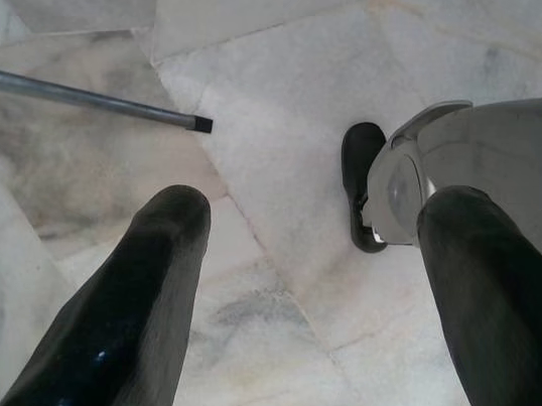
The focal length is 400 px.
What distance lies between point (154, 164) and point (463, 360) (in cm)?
57.0

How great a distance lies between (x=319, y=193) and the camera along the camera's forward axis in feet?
1.944

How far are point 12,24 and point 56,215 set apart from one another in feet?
0.938

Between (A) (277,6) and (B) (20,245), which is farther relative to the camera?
(B) (20,245)

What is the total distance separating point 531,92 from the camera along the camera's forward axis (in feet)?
1.817

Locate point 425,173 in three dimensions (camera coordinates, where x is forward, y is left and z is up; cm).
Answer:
(22.8, -8.8, 1.7)

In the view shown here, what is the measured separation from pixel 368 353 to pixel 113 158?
1.574 feet

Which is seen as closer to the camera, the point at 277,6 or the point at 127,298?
the point at 127,298

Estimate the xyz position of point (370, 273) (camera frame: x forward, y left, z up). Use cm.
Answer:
(59.9, -14.7, -10.4)

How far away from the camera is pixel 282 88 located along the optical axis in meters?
0.579

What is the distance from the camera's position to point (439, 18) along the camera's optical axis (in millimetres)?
551

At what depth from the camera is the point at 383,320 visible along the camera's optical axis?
60.6cm

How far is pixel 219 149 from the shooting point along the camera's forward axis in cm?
59.6

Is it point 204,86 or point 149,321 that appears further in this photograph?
point 204,86

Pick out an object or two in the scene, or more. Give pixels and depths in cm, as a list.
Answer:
- marble floor [264,63]: 57.6 cm

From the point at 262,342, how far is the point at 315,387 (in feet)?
0.358

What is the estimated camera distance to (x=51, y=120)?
1.990 ft

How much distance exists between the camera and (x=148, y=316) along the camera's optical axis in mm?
61
